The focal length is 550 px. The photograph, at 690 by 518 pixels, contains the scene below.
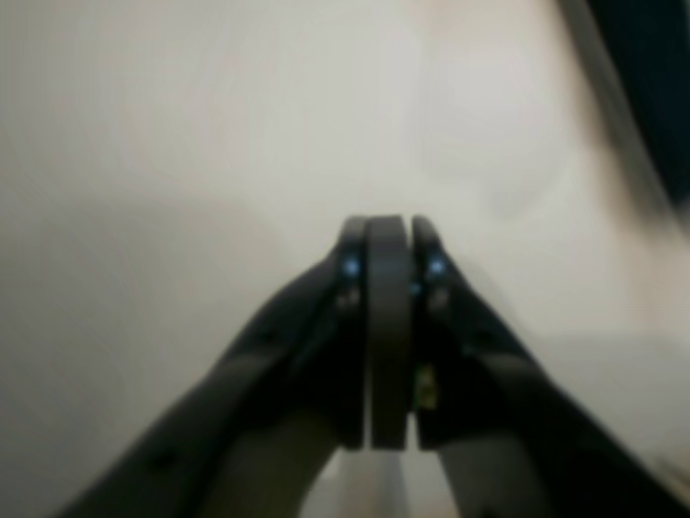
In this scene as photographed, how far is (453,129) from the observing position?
0.142 metres

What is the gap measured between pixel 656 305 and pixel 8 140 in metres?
0.176

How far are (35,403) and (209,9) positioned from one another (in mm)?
112

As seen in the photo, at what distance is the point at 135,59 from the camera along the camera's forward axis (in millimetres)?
143

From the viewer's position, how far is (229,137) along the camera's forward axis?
14.3 cm

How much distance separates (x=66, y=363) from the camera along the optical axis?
14.8cm

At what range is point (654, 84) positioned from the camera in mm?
136

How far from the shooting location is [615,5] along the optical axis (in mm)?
134

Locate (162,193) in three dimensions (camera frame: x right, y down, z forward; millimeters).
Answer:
(-47, -17, 145)

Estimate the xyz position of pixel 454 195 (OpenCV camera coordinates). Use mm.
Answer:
(29, -16, 141)

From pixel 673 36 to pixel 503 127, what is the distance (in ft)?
0.156

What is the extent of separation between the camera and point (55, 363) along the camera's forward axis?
0.149m

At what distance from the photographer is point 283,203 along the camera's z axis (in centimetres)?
14.3

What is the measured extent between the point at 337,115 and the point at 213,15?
0.130ft

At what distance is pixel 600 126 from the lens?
137 millimetres

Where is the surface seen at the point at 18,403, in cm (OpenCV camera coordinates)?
(-8.7, 3.9, 15.0)

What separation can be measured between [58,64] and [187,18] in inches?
1.36

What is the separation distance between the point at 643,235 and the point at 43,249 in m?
0.157
